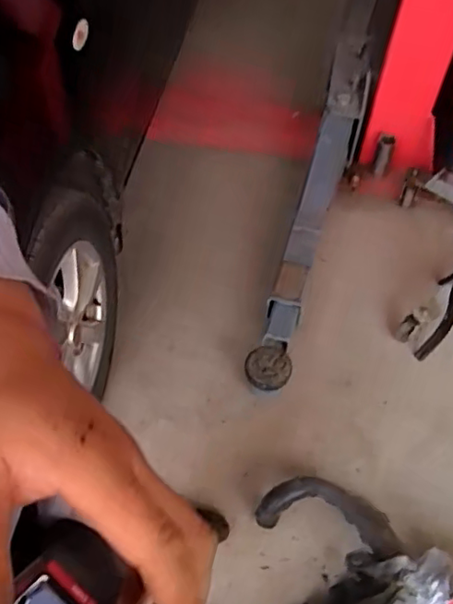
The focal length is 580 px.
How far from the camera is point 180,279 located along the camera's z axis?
1.796 metres

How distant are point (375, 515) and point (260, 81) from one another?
1.414 meters

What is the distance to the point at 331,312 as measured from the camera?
168.8 centimetres

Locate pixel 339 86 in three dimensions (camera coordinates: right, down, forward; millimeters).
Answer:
(323, -592, 1914)

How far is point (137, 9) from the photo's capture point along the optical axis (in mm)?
1802

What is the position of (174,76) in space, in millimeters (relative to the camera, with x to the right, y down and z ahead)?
(-176, -685, 2095)

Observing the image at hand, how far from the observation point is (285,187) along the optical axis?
1853mm

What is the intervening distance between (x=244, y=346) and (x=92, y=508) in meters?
1.390

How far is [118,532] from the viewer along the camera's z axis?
19.2cm

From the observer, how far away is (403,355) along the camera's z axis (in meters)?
1.600

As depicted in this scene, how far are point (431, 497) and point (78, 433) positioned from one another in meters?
1.368

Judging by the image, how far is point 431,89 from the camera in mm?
1827

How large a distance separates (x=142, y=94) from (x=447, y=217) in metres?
0.967

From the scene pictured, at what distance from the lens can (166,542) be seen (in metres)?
0.191

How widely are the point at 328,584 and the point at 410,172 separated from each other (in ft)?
4.068

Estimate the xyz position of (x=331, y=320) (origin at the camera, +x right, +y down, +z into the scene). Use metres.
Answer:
(0.292, 0.073, 1.670)

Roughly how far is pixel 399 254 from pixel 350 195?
0.258m

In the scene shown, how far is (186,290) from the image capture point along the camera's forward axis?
1759 mm
